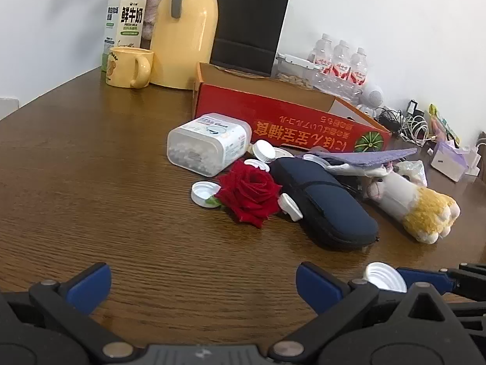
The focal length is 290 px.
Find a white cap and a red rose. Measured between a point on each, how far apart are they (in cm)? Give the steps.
White cap: at (263, 149), depth ≈ 33.9 cm
Red rose: at (248, 190), depth ≈ 23.9 cm
Offset in the image plane ≈ 6.0 cm
Depth offset = 33.9 - 23.9 = 10.0 cm
Straight-line distance = √(offset in the image plane² + depth offset²) = √(6.0² + 10.0²) = 11.7 cm
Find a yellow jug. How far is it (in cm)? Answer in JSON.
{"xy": [183, 36], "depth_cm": 54.9}
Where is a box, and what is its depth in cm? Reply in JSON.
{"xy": [283, 112], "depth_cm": 39.1}
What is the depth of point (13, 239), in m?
0.179
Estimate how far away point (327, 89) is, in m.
0.780
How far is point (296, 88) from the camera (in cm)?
59.3
